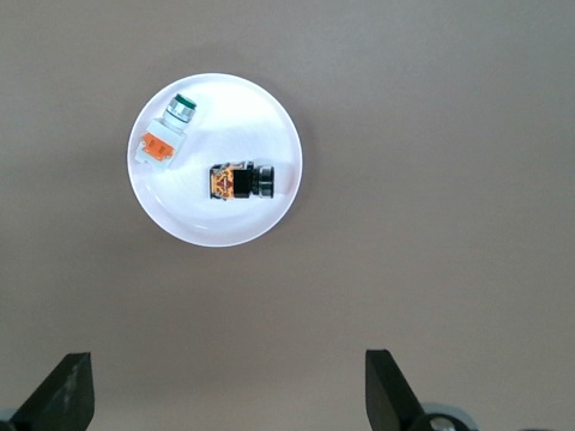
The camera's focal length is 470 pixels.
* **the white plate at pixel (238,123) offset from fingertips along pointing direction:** 13.6 in
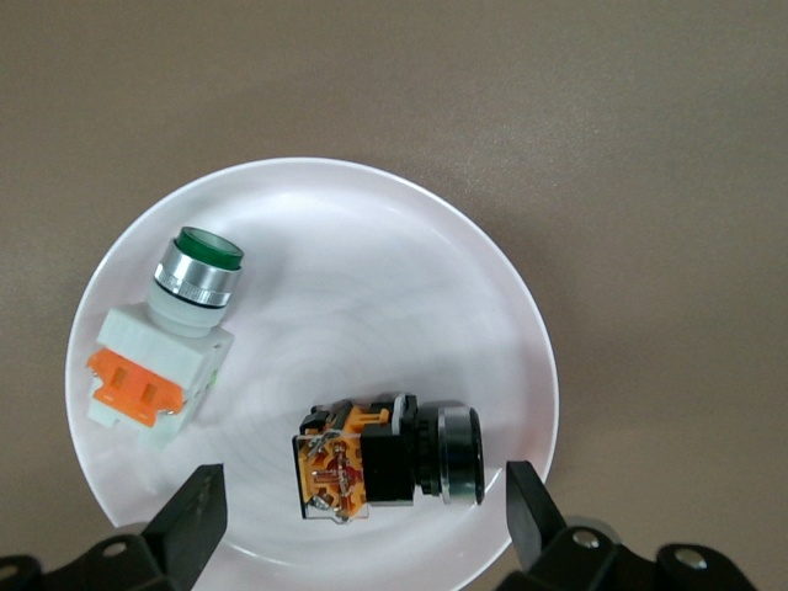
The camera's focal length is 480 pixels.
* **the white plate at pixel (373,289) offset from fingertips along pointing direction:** 1.2 in
